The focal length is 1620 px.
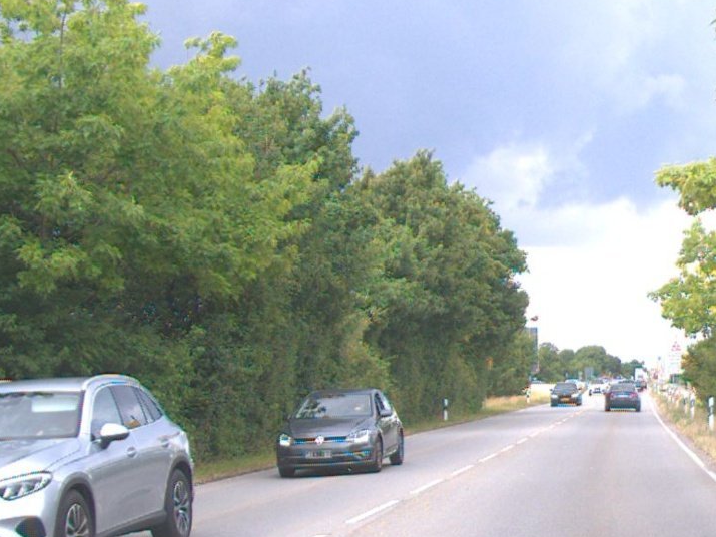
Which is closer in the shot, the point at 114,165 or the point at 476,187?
the point at 114,165

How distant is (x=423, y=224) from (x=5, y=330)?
102ft

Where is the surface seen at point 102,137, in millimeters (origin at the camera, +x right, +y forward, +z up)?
(-3959, 26591, 1942)

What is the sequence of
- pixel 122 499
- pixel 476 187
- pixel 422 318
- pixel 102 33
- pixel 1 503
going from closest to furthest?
pixel 1 503, pixel 122 499, pixel 102 33, pixel 422 318, pixel 476 187

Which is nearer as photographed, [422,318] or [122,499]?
[122,499]

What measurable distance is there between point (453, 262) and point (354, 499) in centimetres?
3828

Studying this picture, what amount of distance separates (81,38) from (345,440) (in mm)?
7751

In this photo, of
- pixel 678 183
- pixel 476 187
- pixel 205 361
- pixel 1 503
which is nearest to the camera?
pixel 1 503

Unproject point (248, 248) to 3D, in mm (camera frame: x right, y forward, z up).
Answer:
(-1980, 30539, 335)

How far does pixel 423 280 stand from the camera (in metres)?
54.6

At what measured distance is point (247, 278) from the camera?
105ft

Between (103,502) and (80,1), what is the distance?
57.5 ft

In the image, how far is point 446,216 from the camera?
60.3m

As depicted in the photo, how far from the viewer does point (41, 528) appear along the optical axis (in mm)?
13199

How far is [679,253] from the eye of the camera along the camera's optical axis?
2222 inches

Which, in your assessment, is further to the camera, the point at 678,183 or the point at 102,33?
the point at 102,33

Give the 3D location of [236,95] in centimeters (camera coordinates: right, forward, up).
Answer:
(-261, 3669, 360)

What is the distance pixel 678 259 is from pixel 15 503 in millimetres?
45985

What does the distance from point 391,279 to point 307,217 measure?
70.5ft

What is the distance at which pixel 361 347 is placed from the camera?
1949 inches

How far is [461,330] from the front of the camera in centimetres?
6980

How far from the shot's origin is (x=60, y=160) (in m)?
29.5

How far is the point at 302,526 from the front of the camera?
1680 cm
